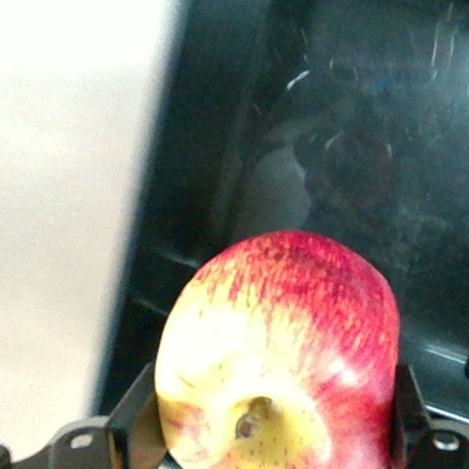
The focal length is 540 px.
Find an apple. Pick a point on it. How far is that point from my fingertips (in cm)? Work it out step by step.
Where the fingertips would meet: at (278, 406), depth ≈ 16.4 cm
Apple: at (275, 364), depth ≈ 11.9 cm
Ahead = object depth − fingertip depth = 11.9 − 16.4 = -4.5 cm
Right of the fingertips ≈ 0.2 cm
Down from the fingertips ≈ -2.7 cm
Distance = √(ahead² + right² + down²) = √((-4.5)² + 0.2² + (-2.7)²) = 5.3 cm
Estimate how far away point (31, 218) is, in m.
0.33
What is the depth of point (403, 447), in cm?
12.1
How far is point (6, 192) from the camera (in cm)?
32.7
